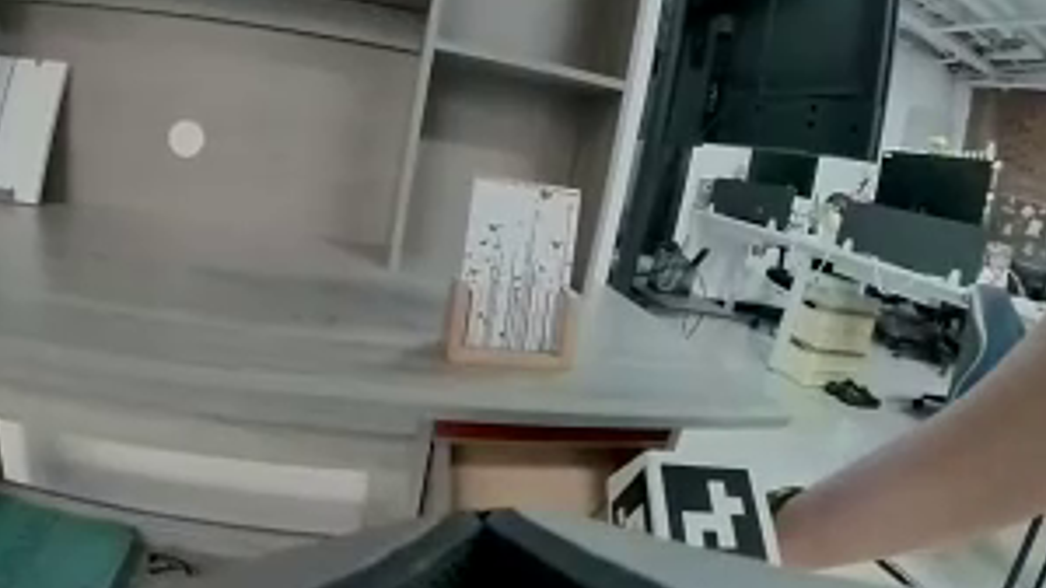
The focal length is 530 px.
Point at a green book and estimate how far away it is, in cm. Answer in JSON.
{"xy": [33, 558], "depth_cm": 49.8}
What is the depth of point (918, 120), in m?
3.70
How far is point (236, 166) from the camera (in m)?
0.69
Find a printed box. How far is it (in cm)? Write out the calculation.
Position in the image: (516, 278)
Endpoints: (460, 268), (568, 279)
Span in pixels = √((568 − 460)² + (279 − 268)²) = 109 px
Physical span ≈ 9.0 cm
Depth = focal length × physical span ÷ span in pixels = 530 × 9.0 ÷ 109 = 43.8 cm
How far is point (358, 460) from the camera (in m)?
0.37
